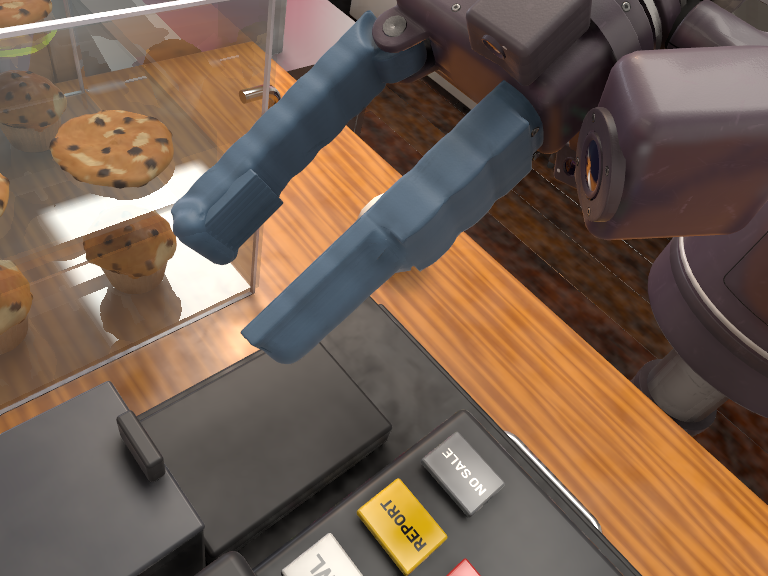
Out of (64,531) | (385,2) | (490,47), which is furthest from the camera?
(385,2)

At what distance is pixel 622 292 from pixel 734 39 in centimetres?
197.6

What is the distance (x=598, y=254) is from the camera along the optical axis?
2.185 metres

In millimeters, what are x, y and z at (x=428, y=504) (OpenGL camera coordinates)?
(26, -124, -348)

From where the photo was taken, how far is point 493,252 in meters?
2.077

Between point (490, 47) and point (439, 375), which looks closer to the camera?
point (490, 47)

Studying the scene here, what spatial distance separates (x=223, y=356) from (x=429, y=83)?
239.8 centimetres

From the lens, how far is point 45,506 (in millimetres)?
256

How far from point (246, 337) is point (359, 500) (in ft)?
0.484

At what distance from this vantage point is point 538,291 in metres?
2.002

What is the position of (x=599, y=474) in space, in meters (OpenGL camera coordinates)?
(0.189, -0.164, -0.531)

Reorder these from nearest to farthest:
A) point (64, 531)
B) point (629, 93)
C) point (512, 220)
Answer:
point (629, 93), point (64, 531), point (512, 220)

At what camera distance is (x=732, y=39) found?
23.3 centimetres

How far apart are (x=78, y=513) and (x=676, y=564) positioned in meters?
0.455

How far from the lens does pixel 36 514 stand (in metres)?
0.254

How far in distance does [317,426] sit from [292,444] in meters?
0.019

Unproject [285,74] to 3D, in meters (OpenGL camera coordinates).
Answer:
(-0.134, 0.291, -0.826)

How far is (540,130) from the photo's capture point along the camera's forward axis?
0.816ft

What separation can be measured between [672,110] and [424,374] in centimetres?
27.8

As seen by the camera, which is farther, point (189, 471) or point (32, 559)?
point (189, 471)

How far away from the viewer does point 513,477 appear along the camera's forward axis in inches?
14.56

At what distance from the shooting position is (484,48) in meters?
0.236

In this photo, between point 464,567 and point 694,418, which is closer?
point 464,567
